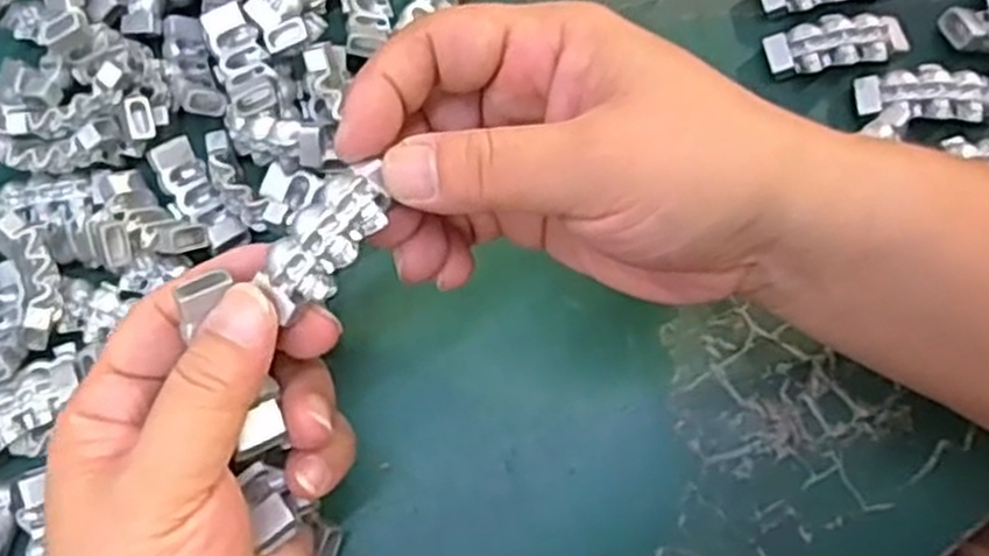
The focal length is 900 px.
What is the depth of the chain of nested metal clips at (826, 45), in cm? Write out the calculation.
Edge pixels: (763, 53), (903, 29)
True span ≈ 5.1 cm
Span in the image = √((903 - 763)² + (53 - 29)²) = 142 px
Distance = focal length × true span / span in the image = 900 × 5.1 / 142 = 32.3 cm
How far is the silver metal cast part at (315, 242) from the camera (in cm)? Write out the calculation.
Edge pixels: (381, 164), (274, 304)
True span ≈ 4.5 cm
Span in the image = √((381 - 274)² + (304 - 164)²) = 176 px
Distance = focal length × true span / span in the image = 900 × 4.5 / 176 = 23.0 cm
